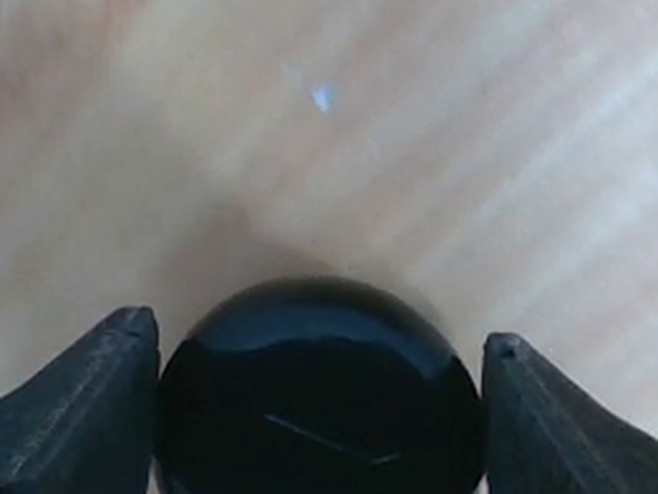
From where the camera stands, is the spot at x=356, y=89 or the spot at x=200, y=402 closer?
The spot at x=200, y=402
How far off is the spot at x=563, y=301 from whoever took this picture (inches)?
6.5 in
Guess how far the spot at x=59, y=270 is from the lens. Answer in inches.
6.3 in
